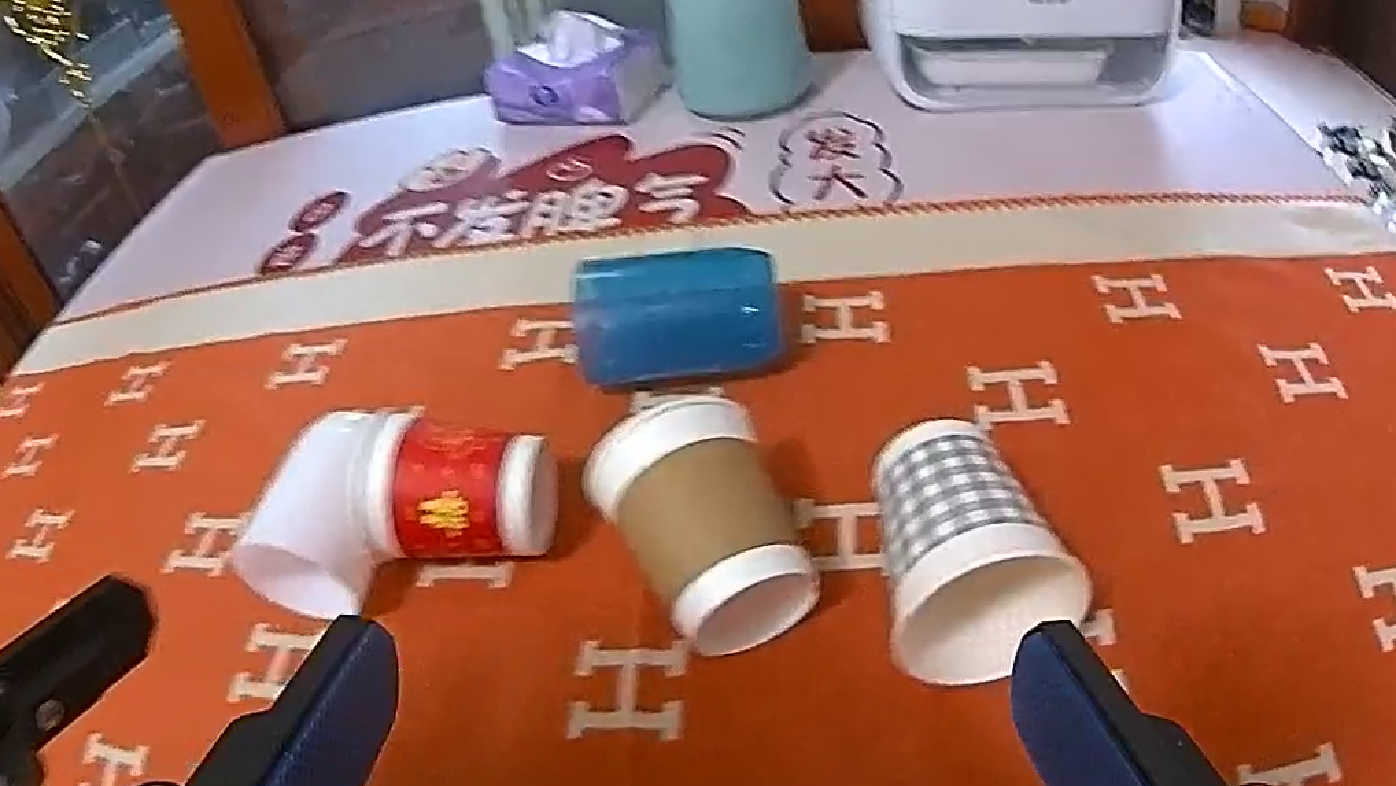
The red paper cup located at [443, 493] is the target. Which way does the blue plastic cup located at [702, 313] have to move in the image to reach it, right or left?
Left.
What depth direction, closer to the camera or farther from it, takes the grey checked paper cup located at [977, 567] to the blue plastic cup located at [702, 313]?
Farther.
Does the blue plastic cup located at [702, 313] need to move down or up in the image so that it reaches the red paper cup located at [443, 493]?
Down.
